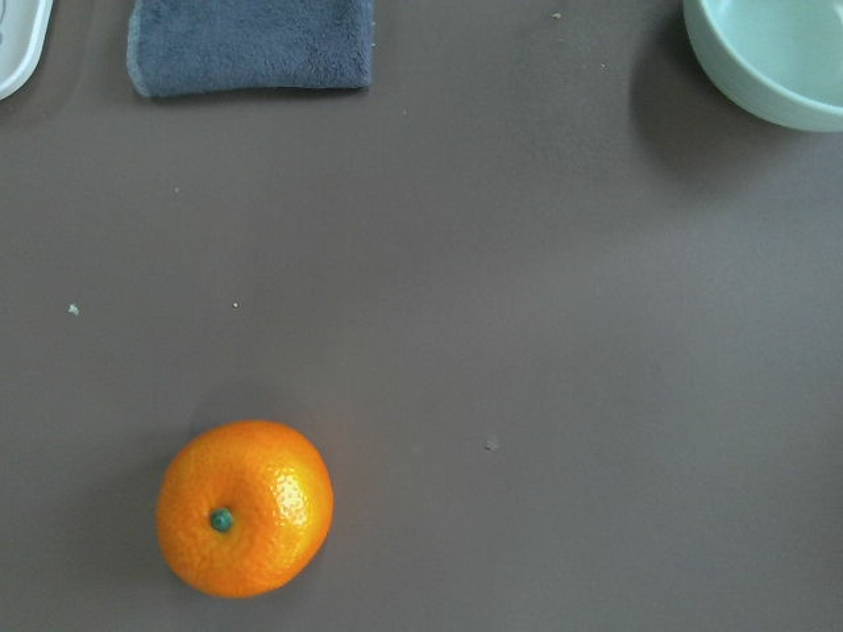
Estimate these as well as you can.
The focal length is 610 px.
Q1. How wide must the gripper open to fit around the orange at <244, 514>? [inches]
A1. about 2.8 in

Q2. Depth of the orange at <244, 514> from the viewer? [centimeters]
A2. about 23.8 cm

